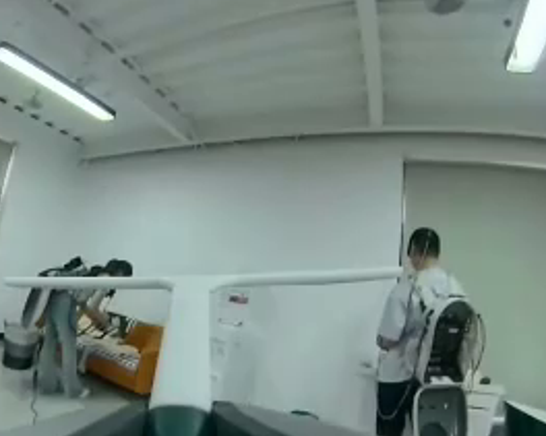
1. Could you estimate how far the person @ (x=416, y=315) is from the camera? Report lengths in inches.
The person @ (x=416, y=315) sits 62.8 inches from the camera.
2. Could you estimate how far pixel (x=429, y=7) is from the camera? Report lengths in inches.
Pixel (x=429, y=7) sits 51.9 inches from the camera.
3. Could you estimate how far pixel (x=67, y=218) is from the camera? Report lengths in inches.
Pixel (x=67, y=218) sits 145.1 inches from the camera.
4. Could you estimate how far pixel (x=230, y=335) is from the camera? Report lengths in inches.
Pixel (x=230, y=335) sits 92.6 inches from the camera.
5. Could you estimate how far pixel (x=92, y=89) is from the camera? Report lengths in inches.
Pixel (x=92, y=89) sits 102.5 inches from the camera.
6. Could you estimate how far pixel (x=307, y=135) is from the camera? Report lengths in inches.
Pixel (x=307, y=135) sits 120.6 inches from the camera.
